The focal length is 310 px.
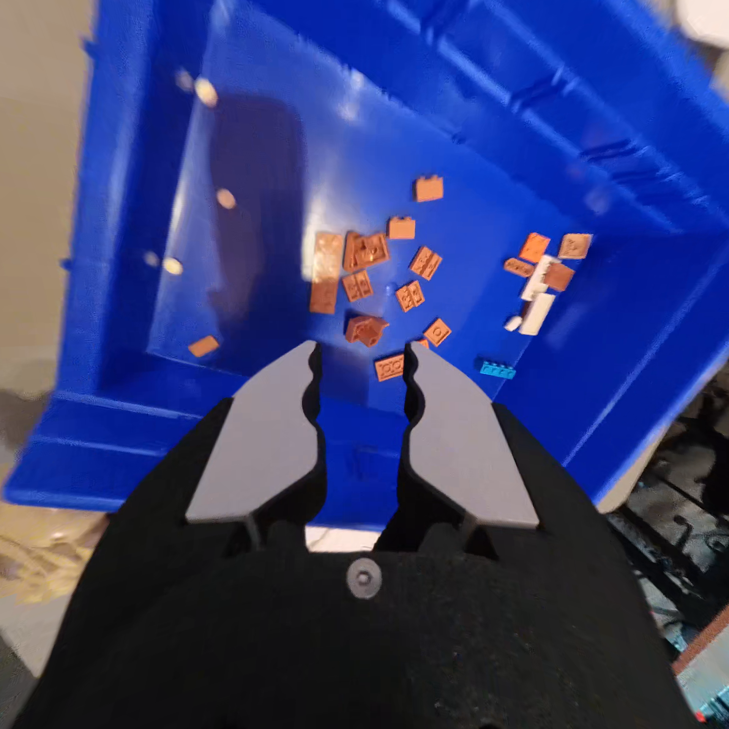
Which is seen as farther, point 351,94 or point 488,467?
point 351,94

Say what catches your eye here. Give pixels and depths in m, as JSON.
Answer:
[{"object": "blue bin", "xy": [130, 197], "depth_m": 0.122}]

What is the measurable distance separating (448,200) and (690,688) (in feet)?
8.316

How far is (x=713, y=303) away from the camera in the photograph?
16.3 cm

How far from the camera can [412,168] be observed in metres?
0.180

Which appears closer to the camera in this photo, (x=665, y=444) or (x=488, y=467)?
(x=488, y=467)

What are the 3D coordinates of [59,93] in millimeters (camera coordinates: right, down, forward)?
(-137, -122, 138)

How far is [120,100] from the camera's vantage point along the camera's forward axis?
0.348 ft

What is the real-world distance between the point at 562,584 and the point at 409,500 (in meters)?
0.032

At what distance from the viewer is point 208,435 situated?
8.0 cm

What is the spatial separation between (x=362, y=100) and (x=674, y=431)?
2351 millimetres

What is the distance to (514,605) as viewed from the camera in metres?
0.047

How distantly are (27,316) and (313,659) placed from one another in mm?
230

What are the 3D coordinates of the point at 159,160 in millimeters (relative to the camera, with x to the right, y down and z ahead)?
(-89, -89, 133)

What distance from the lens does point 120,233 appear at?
123 millimetres

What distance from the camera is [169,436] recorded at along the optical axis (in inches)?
5.70

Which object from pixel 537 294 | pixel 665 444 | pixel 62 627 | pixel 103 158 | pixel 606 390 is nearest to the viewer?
pixel 62 627

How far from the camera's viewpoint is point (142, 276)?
0.503 ft
